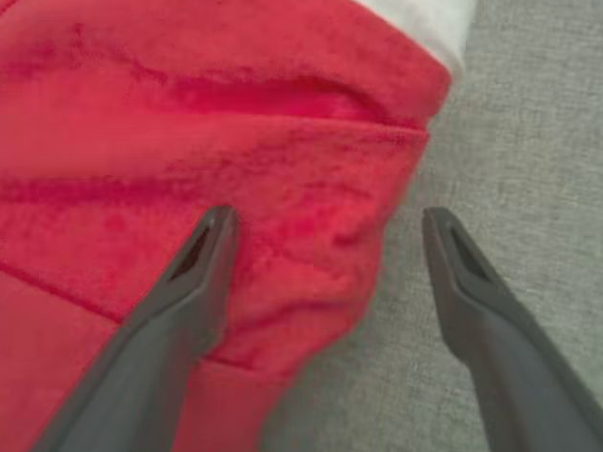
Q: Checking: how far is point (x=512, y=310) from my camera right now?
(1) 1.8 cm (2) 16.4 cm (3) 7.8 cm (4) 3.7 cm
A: 3
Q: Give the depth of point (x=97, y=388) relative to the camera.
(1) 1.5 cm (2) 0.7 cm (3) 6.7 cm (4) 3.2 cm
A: 3
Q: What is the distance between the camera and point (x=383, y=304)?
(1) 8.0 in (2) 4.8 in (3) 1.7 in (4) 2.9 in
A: 2
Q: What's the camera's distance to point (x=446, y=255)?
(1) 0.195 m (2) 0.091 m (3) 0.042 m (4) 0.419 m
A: 2
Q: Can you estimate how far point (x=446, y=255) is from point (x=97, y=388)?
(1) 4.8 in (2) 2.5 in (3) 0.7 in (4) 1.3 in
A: 2
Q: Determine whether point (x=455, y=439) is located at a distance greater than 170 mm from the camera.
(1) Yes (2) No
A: 2
